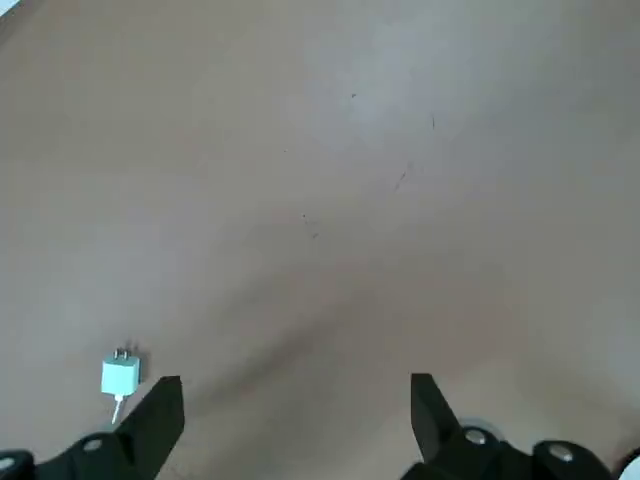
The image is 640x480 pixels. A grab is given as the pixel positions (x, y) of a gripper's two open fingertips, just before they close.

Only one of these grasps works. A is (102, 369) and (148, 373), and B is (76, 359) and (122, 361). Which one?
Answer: A

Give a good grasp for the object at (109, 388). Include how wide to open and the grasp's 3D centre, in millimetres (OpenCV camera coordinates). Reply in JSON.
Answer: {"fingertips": [[97, 365], [153, 375]], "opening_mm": 77, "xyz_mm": [-265, 175, 522]}

